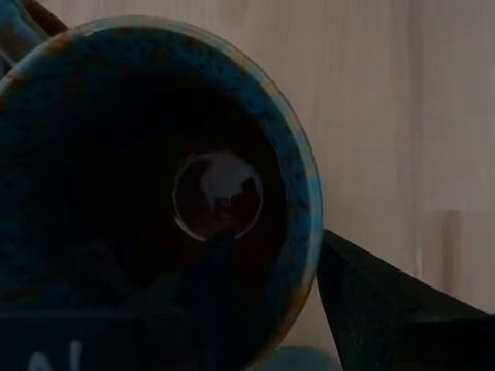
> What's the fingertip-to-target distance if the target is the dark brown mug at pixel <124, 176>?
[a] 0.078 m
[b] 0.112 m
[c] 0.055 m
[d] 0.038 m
a
